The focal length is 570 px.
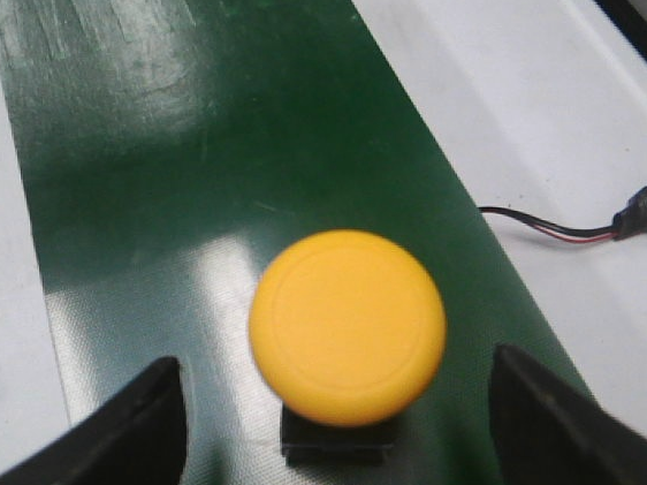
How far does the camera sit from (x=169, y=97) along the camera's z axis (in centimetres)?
22.4

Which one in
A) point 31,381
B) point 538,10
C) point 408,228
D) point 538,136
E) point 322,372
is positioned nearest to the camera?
point 322,372

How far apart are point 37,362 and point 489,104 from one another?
0.851ft

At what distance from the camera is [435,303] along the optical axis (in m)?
0.113

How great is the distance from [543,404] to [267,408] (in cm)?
9.9

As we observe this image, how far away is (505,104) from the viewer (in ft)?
1.036

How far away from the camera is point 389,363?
10.6 centimetres

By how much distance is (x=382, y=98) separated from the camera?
22.6 cm

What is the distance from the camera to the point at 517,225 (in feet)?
0.919

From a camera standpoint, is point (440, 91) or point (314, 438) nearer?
point (314, 438)

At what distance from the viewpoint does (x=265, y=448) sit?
16.6 cm

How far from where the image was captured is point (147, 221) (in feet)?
0.656

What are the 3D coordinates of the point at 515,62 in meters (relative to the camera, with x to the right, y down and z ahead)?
(0.112, -0.105, 0.330)

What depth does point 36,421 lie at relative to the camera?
0.236 metres

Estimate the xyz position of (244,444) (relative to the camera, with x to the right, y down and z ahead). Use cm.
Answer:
(-2.3, 5.9, 16.6)

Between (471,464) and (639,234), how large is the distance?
0.588 ft

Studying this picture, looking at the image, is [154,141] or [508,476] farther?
[154,141]

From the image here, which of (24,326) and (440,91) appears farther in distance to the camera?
(440,91)

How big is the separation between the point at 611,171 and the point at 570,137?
0.028 m

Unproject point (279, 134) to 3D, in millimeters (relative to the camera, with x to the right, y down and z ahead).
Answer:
(-17, -42, 219)

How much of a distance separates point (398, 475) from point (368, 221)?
0.083m

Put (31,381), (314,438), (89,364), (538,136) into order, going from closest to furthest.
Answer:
(314,438) < (89,364) < (31,381) < (538,136)

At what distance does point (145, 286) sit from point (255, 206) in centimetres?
4.6
